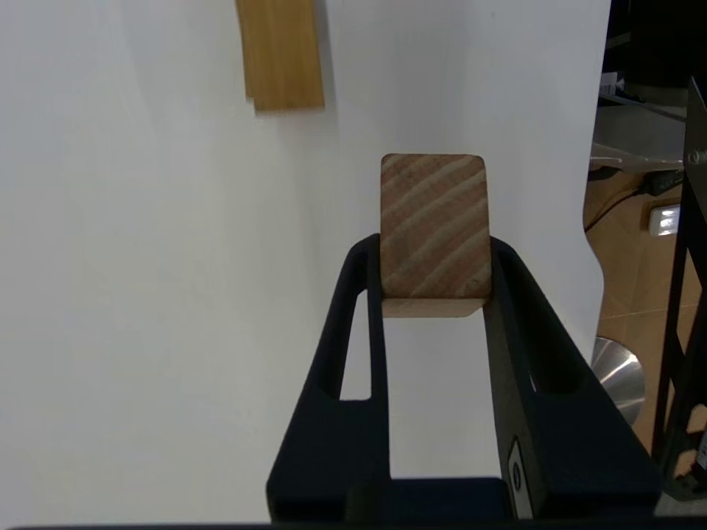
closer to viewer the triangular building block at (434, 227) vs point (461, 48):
The triangular building block at (434, 227).
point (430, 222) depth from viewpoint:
10.5 cm.
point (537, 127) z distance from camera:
25.9 cm.
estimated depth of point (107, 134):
24.7 cm.
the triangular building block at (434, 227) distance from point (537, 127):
18.9 cm.
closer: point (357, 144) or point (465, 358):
Point (357, 144).
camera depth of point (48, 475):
34.5 cm.
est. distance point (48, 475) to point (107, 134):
24.8 cm.
